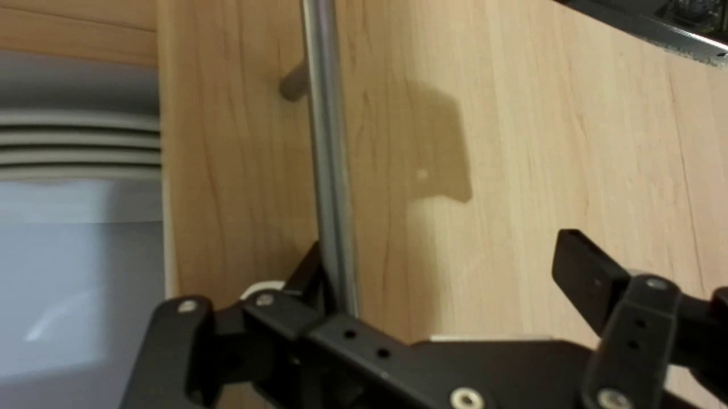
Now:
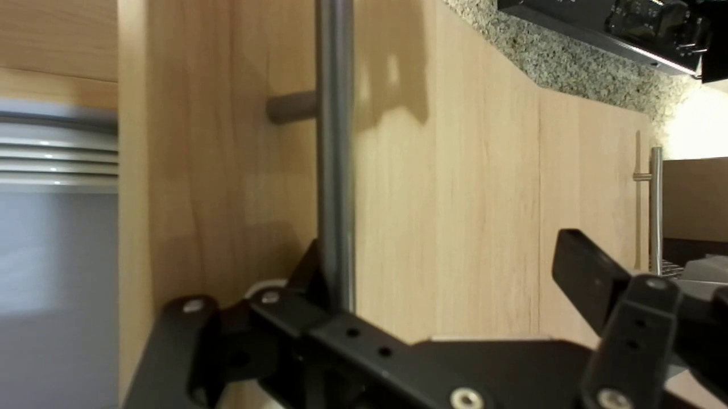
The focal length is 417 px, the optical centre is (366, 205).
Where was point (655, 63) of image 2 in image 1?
[722, 54]
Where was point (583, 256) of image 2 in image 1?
on the gripper
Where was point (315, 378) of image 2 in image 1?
on the gripper
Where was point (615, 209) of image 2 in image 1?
out of view
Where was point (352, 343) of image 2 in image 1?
on the gripper
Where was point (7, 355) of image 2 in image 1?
out of view
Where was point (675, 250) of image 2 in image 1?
out of view
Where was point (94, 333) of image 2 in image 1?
hidden
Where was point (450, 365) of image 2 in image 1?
on the gripper
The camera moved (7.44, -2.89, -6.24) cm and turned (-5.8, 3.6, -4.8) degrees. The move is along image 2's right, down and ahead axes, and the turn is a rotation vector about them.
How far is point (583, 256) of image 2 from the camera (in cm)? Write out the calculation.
In image 1: it moves with the camera, so can't triangulate
Depth ≈ 14.0 cm
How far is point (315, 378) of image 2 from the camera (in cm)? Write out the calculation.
In image 1: it moves with the camera, so can't triangulate
Depth ≈ 9.9 cm
